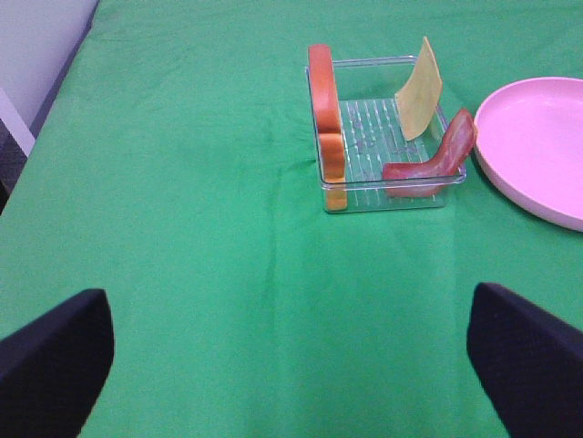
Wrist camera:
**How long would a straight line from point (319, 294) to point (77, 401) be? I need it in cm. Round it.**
30 centimeters.

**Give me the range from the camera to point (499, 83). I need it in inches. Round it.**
22 inches.

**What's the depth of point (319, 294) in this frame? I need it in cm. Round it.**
39 centimeters.

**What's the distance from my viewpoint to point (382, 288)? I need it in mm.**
391 millimeters.

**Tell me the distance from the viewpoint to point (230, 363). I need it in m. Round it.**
0.35 meters.

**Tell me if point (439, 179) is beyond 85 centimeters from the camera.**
No.

